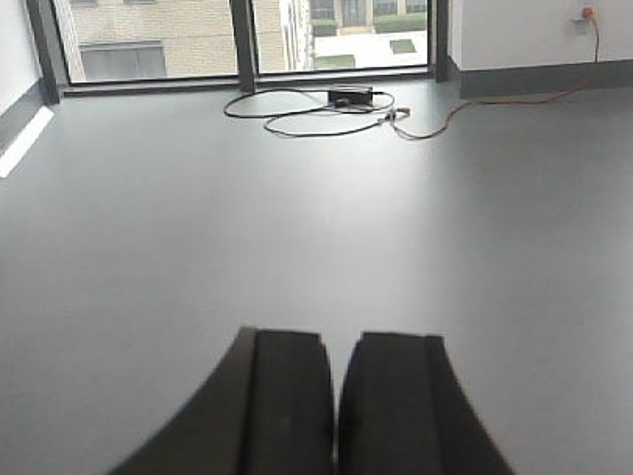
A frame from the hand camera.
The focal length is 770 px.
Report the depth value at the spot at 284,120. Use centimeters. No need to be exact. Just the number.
279
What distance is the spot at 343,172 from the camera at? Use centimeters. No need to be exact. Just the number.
237
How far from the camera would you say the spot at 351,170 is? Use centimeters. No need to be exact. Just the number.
238
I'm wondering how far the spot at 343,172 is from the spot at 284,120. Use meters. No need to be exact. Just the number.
0.51
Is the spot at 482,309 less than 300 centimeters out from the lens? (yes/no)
Yes.
